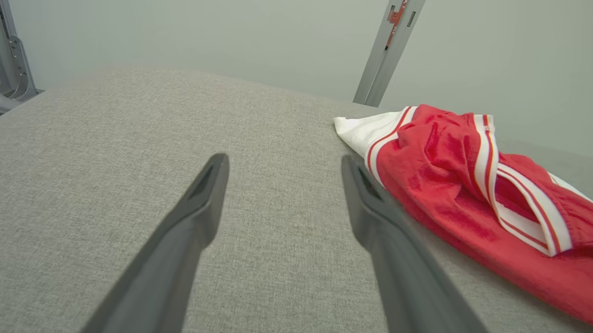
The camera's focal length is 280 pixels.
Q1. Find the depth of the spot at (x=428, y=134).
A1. Approximately 25.2 cm

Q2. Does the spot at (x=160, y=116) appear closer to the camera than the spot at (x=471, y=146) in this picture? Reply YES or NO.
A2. NO

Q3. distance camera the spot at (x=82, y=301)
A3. Approximately 15.8 cm

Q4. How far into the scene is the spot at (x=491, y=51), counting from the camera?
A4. Approximately 69.4 cm

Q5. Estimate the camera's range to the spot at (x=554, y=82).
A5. Approximately 73.7 cm

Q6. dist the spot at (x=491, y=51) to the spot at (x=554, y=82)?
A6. Approximately 20.7 cm

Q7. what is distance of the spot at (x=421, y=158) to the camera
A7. Approximately 24.1 cm

